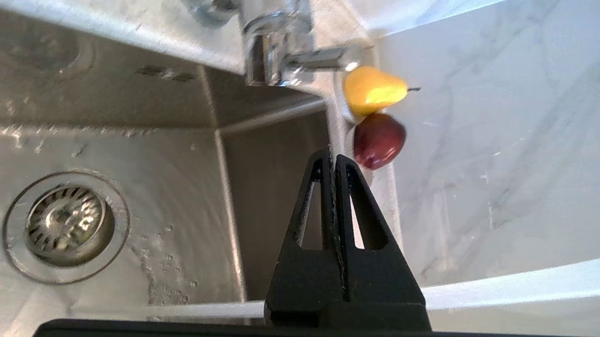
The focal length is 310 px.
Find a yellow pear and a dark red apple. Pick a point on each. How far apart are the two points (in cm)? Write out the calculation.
Yellow pear: at (372, 89), depth ≈ 48.0 cm
Dark red apple: at (378, 139), depth ≈ 47.2 cm
Gap in the image plane ≈ 8.1 cm
Depth gap = 48.0 - 47.2 = 0.8 cm
Straight-line distance = √(gap in the image plane² + depth gap²) = √(8.1² + 0.8²) = 8.1 cm
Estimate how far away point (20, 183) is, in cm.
29.9
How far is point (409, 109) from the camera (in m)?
0.541
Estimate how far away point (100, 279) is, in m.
0.355
